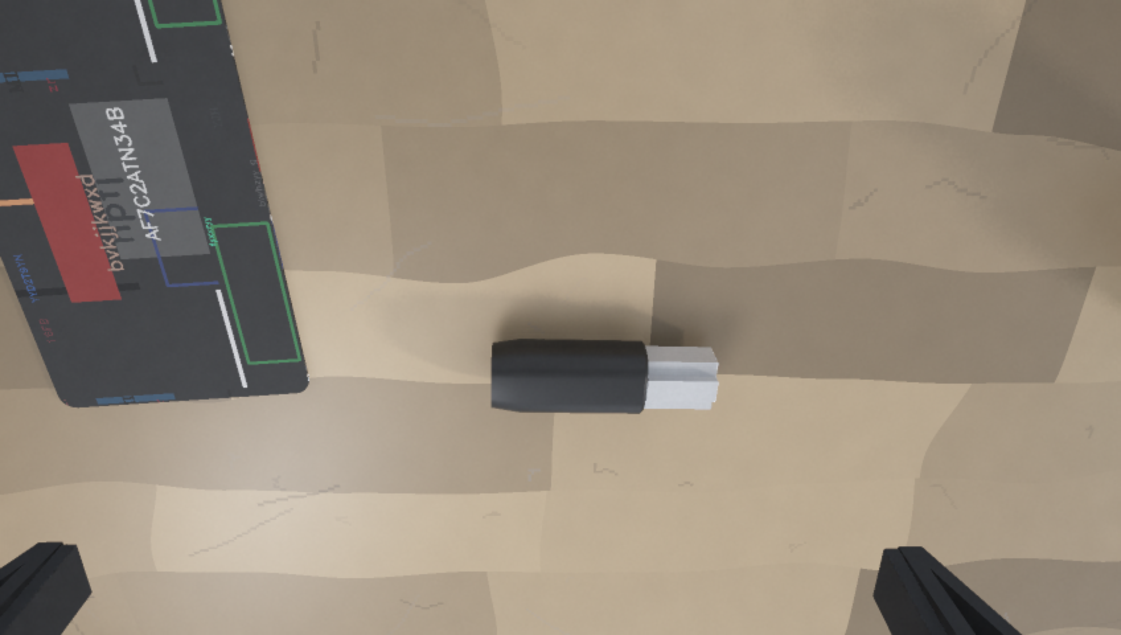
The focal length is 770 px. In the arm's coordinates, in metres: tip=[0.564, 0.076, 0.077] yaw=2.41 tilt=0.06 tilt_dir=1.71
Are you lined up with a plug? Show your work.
Plug: pixel (600, 376)
Spot straight below the gripper: (497, 324)
Gap right in the image ≈ 0.021 m
Gap up in the image ≈ -0.007 m
Image right, in the arm's axes = (cos(yaw), sin(yaw)) = (cos(2.41), sin(2.41)) = (-0.744, 0.668)
Image up, in the arm's axes = (-sin(yaw), cos(yaw)) = (-0.668, -0.744)
Move = gap right × image right + gap up × image up = 0.021 × (-0.744, 0.668) + (-0.007) × (-0.668, -0.744) = (-0.011, 0.019) m
Target = tip + move = (0.564, 0.076) + (-0.011, 0.019) = (0.553, 0.095) m
Length of the move = √((-0.011)² + 0.019²) = 0.022 m
Lined up (within 0.02 m)? 0.022 ≥ 0.02, so no
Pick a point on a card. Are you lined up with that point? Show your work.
Card: pixel (139, 205)
Spot straight below the gripper: (497, 324)
Gap right in the image ≈ -0.068 m
Gap up in the image ≈ 0.026 m
Image right, in the arm's axes = (cos(yaw), sin(yaw)) = (cos(2.41), sin(2.41)) = (-0.744, 0.668)
Image up, in the arm's axes = (-sin(yaw), cos(yaw)) = (-0.668, -0.744)
Move = gap right × image right + gap up × image up = -0.068 × (-0.744, 0.668) + 0.026 × (-0.668, -0.744) = (0.033, -0.065) m
Target = tip + move = (0.564, 0.076) + (0.033, -0.065) = (0.597, 0.011) m
Length of the move = √(0.033² + (-0.065)²) = 0.073 m
Lined up (within 0.02 m)? 0.073 ≥ 0.02, so no
